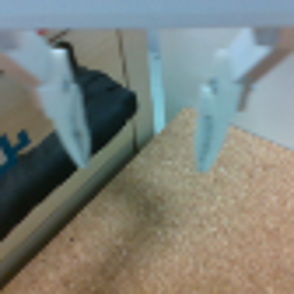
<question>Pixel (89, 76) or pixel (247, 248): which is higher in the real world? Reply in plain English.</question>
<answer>The one that's higher is pixel (89, 76).</answer>
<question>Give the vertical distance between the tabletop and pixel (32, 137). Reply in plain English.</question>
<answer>Measured up from the tabletop, pixel (32, 137) is at 109 mm.</answer>
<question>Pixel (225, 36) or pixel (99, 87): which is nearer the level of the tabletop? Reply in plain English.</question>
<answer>Of pixel (225, 36) and pixel (99, 87), pixel (225, 36) is lower.</answer>
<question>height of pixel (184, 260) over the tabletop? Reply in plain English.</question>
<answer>Pixel (184, 260) is 0 mm above the tabletop.</answer>
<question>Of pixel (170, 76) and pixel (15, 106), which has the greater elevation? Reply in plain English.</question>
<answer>The one that's higher is pixel (15, 106).</answer>
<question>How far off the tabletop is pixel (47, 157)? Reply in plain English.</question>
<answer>Measured up from the tabletop, pixel (47, 157) is at 148 mm.</answer>
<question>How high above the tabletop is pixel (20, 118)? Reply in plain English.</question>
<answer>Measured up from the tabletop, pixel (20, 118) is at 133 mm.</answer>
